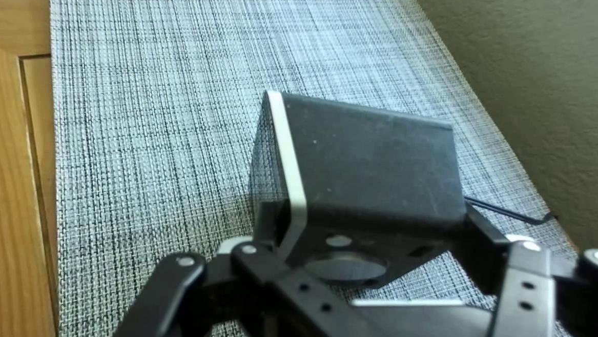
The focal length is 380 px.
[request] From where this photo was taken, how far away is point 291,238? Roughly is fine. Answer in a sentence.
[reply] Seen from the camera, point 291,238 lies at a depth of 14 centimetres.
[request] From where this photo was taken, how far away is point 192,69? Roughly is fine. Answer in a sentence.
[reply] Seen from the camera, point 192,69 lies at a depth of 27 centimetres.
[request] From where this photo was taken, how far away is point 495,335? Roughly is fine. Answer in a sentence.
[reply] Seen from the camera, point 495,335 lies at a depth of 7 centimetres.
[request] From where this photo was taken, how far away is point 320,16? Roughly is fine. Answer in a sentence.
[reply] Seen from the camera, point 320,16 lies at a depth of 34 centimetres.
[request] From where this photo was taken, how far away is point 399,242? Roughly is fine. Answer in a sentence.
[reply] Seen from the camera, point 399,242 lies at a depth of 15 centimetres.
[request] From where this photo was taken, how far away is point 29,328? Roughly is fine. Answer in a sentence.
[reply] Seen from the camera, point 29,328 lies at a depth of 17 centimetres.
